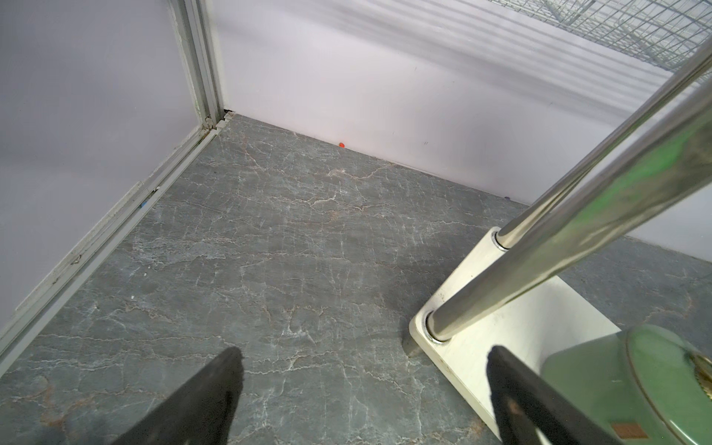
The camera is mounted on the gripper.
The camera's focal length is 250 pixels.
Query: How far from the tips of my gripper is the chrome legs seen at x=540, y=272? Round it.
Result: 4in
